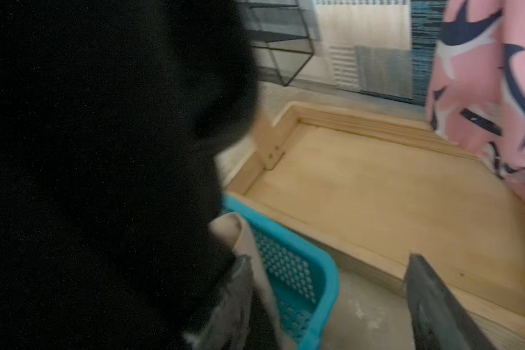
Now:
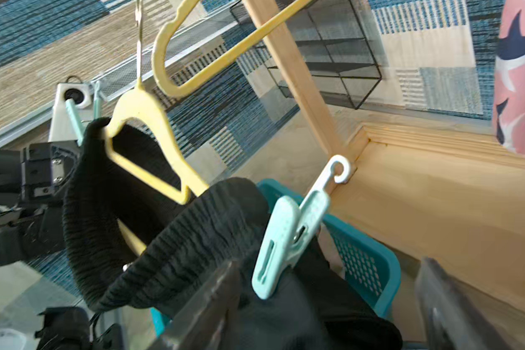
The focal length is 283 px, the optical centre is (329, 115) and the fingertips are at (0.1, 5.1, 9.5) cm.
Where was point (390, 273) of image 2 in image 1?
[327, 278]
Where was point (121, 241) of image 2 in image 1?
out of view
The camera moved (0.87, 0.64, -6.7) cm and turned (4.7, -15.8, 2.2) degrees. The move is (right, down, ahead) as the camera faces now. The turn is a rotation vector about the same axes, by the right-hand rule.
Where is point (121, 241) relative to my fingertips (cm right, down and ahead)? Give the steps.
Same point in image 1: out of view, so can't triangulate
Depth by eye ≈ 25.5 cm
Right of the camera ≈ -18.8 cm
Down from the camera ≈ 10.6 cm
Offset = (right, down, depth) - fingertips = (-18.8, 10.6, 25.5) - (0.1, 5.1, 9.5) = (-18.9, 5.5, 16.0) cm
Would the fingertips close on that exact spot? no
